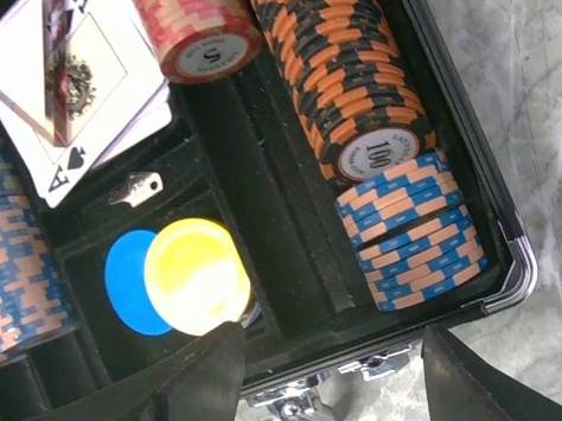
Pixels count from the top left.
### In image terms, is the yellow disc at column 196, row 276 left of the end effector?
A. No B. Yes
B.

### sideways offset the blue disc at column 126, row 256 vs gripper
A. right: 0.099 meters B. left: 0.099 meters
B.

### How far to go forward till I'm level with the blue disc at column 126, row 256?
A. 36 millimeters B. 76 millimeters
B.

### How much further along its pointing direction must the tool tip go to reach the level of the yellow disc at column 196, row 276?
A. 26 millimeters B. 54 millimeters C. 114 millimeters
B.

